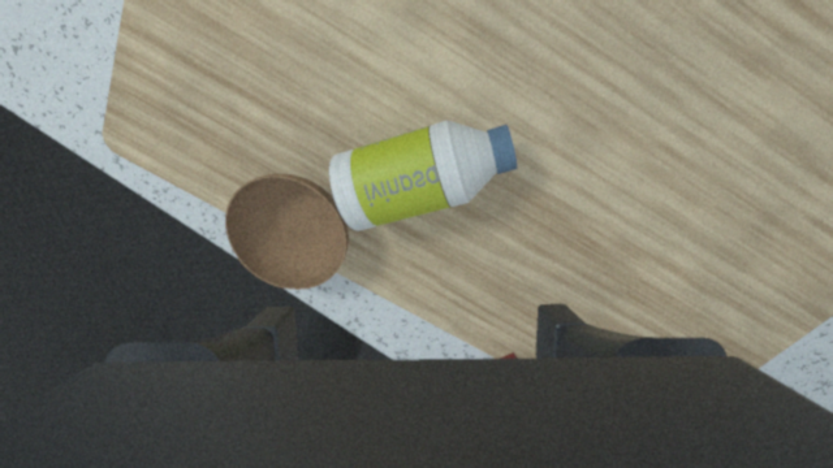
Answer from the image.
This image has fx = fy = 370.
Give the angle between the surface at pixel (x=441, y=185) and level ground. Roughly 11 degrees
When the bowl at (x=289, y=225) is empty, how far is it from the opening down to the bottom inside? Roughly 3cm
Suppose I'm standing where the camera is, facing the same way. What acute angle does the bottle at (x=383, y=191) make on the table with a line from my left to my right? Roughly 18 degrees
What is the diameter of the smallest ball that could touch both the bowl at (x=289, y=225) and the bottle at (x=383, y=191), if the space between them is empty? Roughly 1cm
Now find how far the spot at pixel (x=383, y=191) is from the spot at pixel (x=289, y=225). Roughly 12cm
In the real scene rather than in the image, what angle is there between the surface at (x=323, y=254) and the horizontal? Roughly 38 degrees
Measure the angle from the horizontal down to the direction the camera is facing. Roughly 65 degrees
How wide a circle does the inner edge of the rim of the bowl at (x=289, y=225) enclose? Roughly 9cm
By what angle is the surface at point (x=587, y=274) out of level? Roughly 0 degrees
